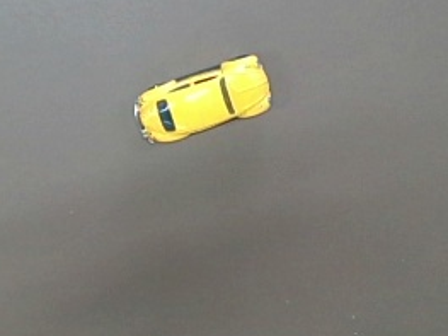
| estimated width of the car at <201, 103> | 4.6 centimeters |
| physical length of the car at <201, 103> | 10.8 centimeters |
